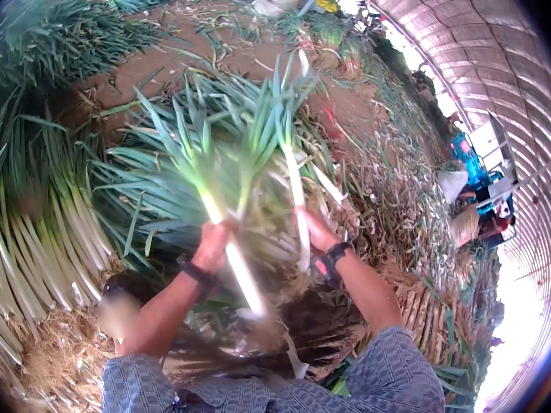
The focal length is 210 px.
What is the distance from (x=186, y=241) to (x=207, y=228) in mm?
337

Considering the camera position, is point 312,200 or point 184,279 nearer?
point 184,279

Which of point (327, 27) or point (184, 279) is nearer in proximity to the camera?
point (184, 279)

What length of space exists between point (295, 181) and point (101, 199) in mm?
711

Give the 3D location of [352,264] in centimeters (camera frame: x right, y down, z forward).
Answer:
(17.3, 13.0, 44.0)

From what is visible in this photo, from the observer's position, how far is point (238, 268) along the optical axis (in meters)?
0.38

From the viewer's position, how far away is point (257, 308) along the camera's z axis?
0.36 m

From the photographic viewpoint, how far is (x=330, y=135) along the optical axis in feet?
4.38

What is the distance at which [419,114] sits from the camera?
3.06 meters

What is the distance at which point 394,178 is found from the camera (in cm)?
164.1

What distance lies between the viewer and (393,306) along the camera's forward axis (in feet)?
1.09

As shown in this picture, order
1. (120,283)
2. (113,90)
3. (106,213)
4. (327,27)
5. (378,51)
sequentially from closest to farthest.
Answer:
(120,283), (106,213), (113,90), (327,27), (378,51)

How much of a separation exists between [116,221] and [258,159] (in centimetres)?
58.9

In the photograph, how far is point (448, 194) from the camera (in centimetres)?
239.5

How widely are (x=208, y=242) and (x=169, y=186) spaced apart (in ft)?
1.25

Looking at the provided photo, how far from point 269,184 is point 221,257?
1.373 ft

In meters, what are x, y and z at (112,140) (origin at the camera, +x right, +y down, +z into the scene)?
(-0.731, -0.296, 0.708)

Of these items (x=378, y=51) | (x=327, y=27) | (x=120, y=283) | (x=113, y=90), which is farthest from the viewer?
(x=378, y=51)

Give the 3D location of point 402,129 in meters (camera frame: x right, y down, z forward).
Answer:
(1.642, -0.952, 2.208)

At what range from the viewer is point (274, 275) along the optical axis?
786 millimetres

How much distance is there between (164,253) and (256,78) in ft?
4.12

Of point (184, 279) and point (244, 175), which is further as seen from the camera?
point (244, 175)

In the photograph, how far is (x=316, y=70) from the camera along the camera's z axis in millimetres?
1612
